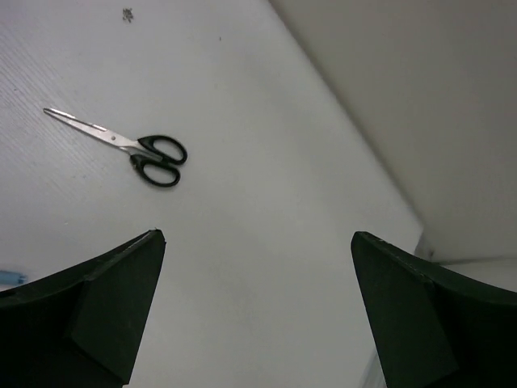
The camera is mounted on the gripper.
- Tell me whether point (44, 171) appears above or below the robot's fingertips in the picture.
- Point (44, 171) appears above the robot's fingertips in the picture.
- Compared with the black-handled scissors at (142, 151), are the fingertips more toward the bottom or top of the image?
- The fingertips are nearer the bottom of the image than the black-handled scissors at (142, 151).
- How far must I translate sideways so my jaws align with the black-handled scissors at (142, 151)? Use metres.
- For the black-handled scissors at (142, 151): 0.134m left.
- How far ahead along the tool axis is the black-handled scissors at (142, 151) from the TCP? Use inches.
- Approximately 7.8in.
